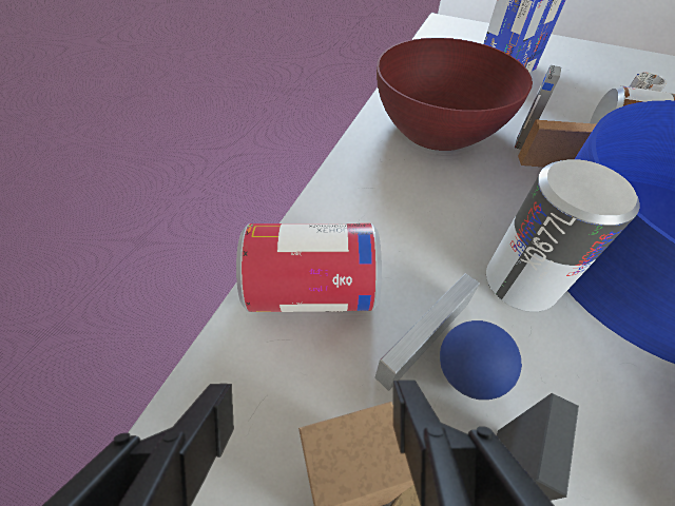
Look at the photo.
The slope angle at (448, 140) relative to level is 58 deg.
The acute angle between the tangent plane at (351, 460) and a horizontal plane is 0 deg.
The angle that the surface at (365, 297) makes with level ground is 77 deg.
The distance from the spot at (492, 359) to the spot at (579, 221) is 108 mm.
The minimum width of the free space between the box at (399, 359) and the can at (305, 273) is 33 mm.
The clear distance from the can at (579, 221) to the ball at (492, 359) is 50 mm.
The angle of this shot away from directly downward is 38 deg.
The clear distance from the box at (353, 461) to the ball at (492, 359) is 69 mm.
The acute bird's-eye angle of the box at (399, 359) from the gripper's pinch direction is 44 deg.
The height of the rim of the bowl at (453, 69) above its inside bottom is 78 mm.
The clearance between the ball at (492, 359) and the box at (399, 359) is 7 mm.
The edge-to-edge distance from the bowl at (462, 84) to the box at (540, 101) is 11 mm.
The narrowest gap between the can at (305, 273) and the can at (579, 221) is 109 mm.
